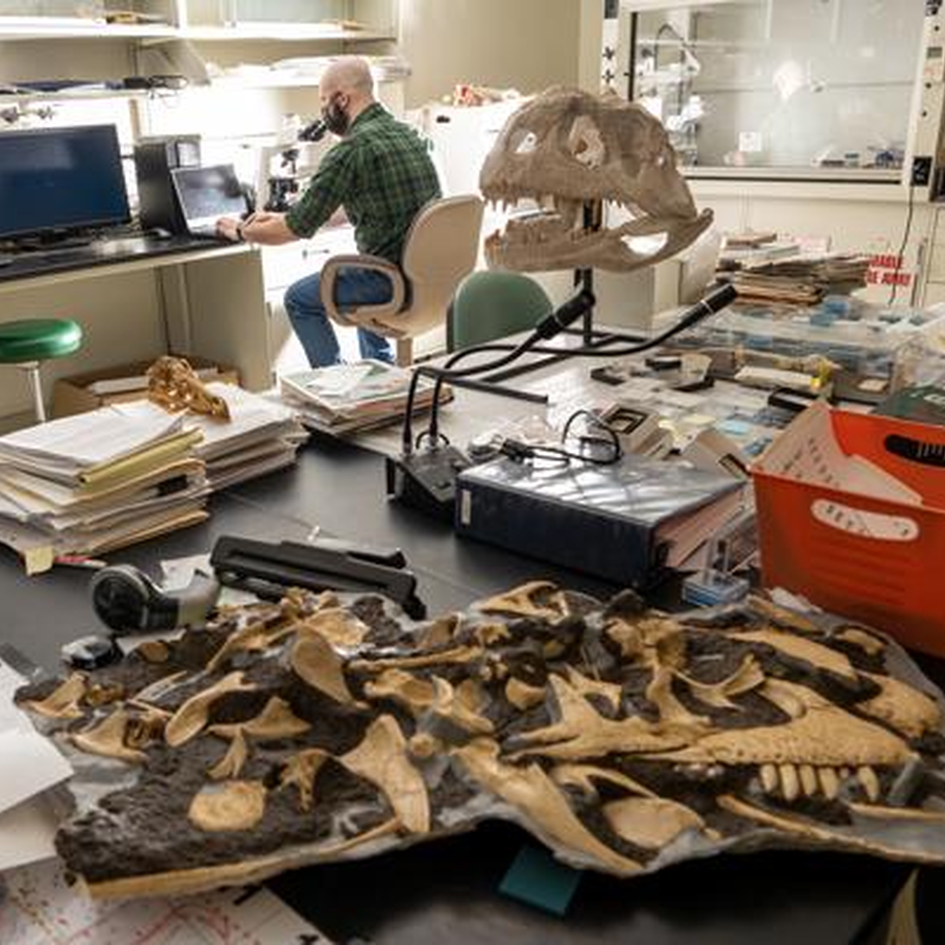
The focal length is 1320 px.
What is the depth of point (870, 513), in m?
1.452
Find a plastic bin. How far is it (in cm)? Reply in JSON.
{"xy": [910, 539], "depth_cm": 143.6}
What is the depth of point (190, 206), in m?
3.650
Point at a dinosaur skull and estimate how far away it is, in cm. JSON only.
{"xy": [584, 176], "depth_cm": 188.2}
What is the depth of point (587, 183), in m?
1.882
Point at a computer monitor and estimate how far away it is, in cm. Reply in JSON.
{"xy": [43, 180], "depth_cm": 349.1}
